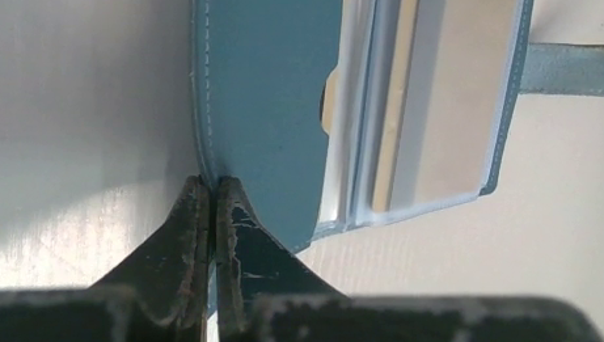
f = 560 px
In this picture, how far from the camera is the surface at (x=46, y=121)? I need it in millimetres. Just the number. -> 129
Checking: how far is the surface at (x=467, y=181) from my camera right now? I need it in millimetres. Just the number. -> 233
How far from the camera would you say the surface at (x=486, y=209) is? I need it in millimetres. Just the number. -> 273
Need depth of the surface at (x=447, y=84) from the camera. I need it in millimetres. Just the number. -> 204
